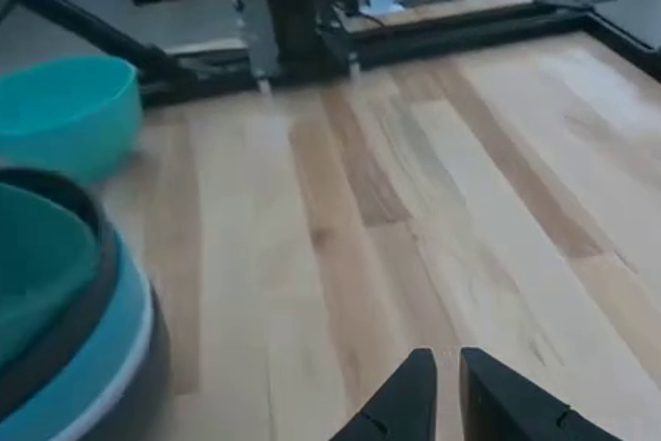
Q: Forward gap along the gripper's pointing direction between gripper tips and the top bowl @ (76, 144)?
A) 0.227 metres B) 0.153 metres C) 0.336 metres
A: C)
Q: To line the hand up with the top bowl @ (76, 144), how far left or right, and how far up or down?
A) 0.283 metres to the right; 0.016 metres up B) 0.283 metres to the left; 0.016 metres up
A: B)
